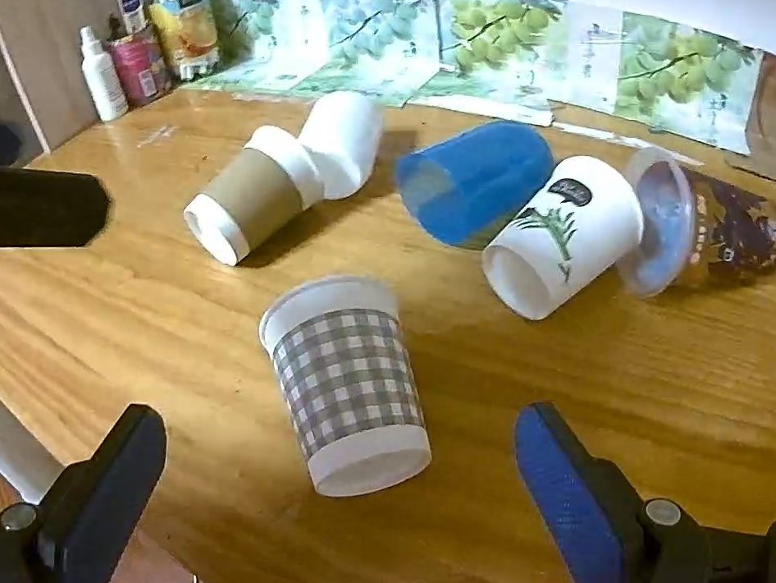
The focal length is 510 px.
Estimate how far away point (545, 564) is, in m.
0.182
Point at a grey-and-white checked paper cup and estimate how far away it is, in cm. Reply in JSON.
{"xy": [331, 337], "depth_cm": 21.3}
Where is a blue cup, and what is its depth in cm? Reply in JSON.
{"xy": [463, 185], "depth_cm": 30.4}
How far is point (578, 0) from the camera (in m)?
0.418
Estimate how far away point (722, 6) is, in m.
0.333
